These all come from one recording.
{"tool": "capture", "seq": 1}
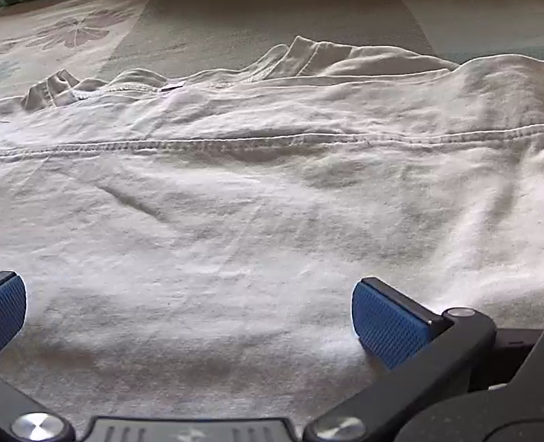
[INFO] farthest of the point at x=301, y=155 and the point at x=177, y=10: The point at x=177, y=10
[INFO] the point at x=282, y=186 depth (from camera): 224 millimetres
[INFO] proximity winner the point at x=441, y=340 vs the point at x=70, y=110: The point at x=441, y=340
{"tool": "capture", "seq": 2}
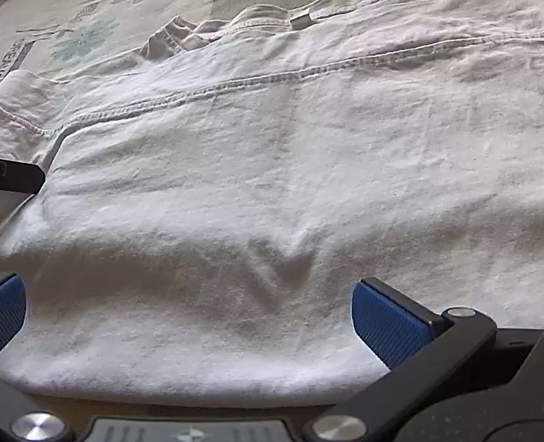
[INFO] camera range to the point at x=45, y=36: 484 millimetres
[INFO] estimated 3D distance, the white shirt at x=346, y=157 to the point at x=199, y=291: 89 millimetres
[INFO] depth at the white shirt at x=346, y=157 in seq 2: 233 millimetres
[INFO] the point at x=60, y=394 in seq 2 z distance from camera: 203 millimetres
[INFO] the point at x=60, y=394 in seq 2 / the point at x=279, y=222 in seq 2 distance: 123 millimetres
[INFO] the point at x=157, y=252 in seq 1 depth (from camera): 197 millimetres
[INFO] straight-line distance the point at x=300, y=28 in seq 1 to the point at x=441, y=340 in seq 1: 330 millimetres
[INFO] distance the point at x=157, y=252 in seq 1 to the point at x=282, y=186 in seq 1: 62 millimetres
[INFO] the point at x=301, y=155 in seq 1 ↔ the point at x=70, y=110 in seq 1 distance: 155 millimetres
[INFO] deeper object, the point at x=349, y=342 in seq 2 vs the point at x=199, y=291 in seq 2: The point at x=199, y=291 in seq 2
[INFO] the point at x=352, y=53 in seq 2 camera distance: 280 millimetres
